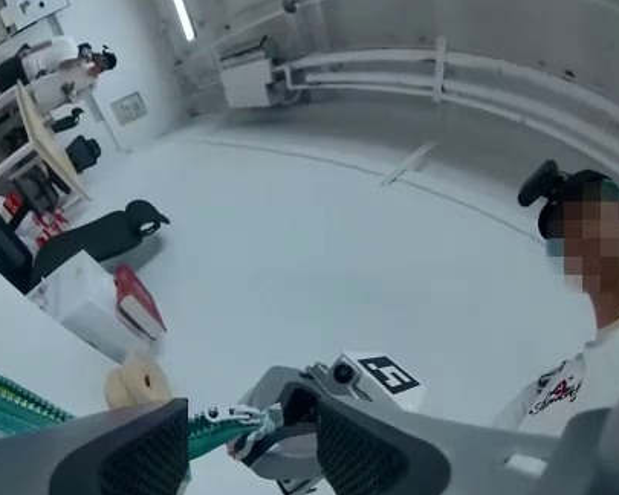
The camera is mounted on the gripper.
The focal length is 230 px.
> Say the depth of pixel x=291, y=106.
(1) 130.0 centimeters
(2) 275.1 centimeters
(2) 275.1 centimeters
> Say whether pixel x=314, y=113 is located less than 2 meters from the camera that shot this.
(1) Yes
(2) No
(2) No
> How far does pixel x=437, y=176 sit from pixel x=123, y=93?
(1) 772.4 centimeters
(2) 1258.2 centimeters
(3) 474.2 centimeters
(3) 474.2 centimeters
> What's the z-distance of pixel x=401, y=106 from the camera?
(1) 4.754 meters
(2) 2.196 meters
(2) 2.196 meters
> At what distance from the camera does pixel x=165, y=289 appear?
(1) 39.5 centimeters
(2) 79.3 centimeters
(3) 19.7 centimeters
(2) 79.3 centimeters
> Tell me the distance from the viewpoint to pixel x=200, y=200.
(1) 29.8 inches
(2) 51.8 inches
(2) 51.8 inches
